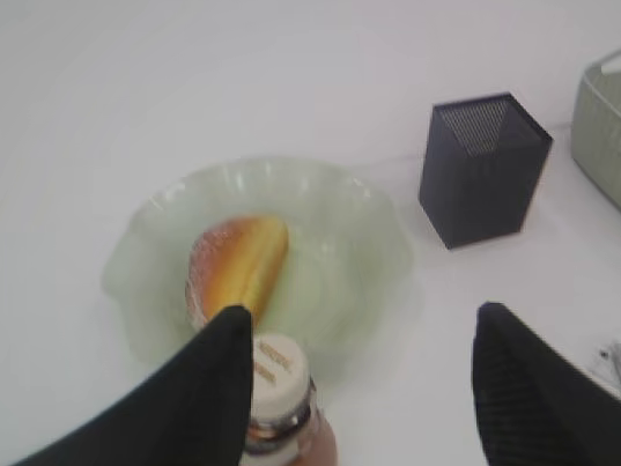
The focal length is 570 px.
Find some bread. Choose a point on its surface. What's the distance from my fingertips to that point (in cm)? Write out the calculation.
Where the fingertips would meet: pixel (364, 344), depth ~ 12.0 cm
Bread: pixel (237, 259), depth ~ 40.4 cm
Forward = object depth - fingertip depth = 40.4 - 12.0 = 28.4 cm
Right of the fingertips ~ -8.5 cm
Down from the fingertips ~ 1.4 cm
Distance = sqrt(forward**2 + right**2 + down**2) = sqrt(28.4**2 + (-8.5)**2 + 1.4**2) = 29.7 cm
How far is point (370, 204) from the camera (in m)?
0.468
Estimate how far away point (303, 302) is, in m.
0.443
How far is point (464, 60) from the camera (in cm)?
72.6
